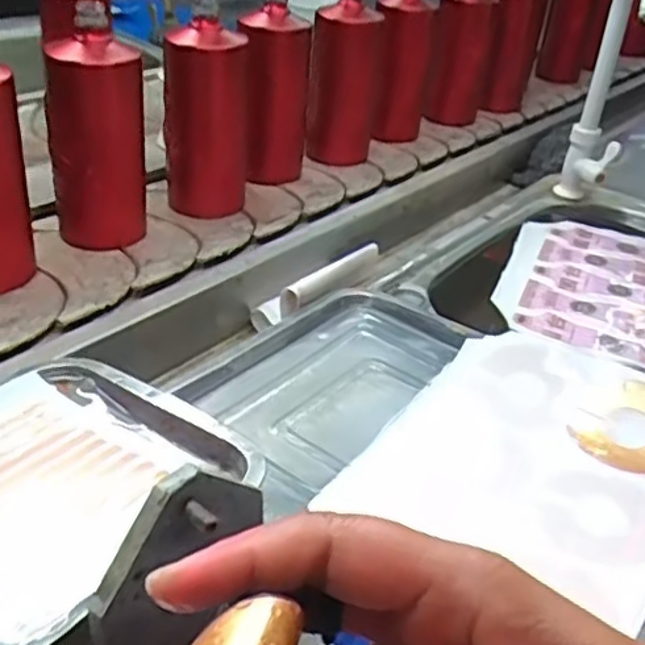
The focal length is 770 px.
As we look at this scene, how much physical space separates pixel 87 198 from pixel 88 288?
0.366 ft

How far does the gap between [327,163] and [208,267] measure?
0.340 meters

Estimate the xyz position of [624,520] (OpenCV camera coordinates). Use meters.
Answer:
(0.197, 0.129, 0.502)

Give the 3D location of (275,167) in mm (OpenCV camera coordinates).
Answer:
(-56, -186, 923)

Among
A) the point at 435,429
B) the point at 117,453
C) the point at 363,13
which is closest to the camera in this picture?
the point at 117,453

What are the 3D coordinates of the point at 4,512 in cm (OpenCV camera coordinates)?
(-17.5, 10.5, 42.4)

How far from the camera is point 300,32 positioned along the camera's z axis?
2.829 feet

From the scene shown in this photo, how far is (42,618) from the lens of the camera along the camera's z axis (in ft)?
1.181

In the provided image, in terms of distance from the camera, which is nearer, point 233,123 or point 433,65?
point 233,123

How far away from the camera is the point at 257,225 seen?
795mm

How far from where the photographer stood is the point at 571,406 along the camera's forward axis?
1.916 feet

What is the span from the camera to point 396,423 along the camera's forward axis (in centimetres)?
57.5

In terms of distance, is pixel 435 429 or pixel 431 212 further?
pixel 431 212

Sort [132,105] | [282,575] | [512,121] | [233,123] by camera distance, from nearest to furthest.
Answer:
[282,575] < [132,105] < [233,123] < [512,121]

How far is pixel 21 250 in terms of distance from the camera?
67.5cm

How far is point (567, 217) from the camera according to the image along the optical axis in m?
0.962

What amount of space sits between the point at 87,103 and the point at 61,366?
0.279 metres

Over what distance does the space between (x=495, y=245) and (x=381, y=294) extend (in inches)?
10.78

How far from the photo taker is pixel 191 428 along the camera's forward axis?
1.547ft

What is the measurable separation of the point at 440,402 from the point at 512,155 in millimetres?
594

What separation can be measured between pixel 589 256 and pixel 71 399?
620mm

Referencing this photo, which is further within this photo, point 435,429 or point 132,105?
point 132,105

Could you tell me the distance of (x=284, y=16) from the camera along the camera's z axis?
0.874 m
